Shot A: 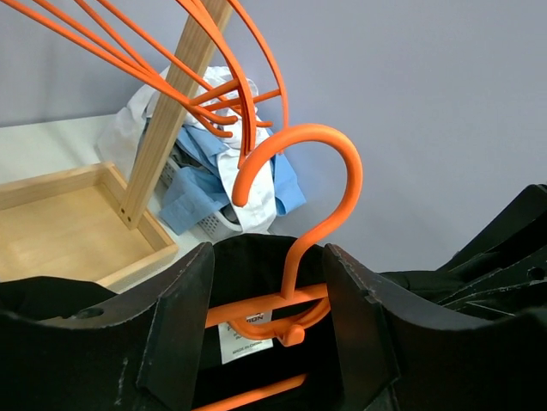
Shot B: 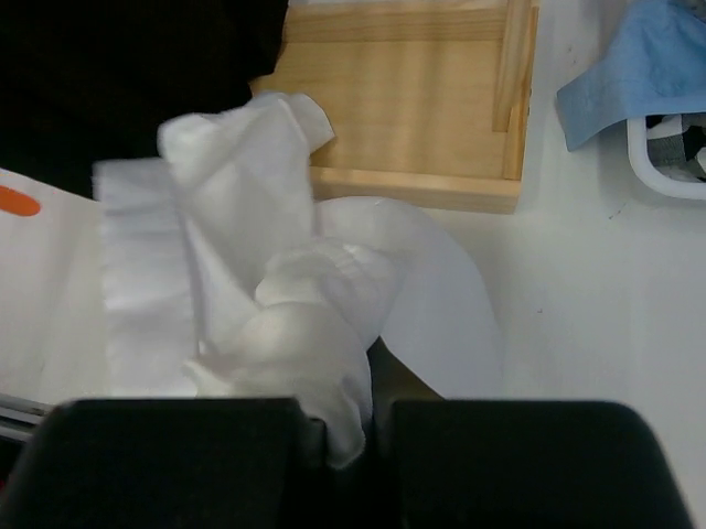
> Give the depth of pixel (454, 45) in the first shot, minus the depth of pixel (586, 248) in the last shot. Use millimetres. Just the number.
152
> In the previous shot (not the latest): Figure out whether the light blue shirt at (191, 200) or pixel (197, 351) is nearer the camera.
pixel (197, 351)
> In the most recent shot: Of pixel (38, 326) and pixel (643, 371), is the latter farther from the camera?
No.
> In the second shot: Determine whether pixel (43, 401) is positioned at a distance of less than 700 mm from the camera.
Yes.
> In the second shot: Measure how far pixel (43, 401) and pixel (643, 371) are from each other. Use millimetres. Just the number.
663
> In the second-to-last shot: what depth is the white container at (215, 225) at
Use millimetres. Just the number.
694
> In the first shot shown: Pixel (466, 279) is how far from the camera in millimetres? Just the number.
229
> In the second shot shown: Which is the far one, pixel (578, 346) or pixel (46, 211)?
pixel (46, 211)
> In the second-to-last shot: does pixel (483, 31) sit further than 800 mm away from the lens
No.
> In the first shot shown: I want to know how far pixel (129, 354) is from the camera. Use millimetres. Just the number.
60
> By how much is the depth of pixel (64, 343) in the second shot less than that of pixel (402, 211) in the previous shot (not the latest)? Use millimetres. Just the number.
197
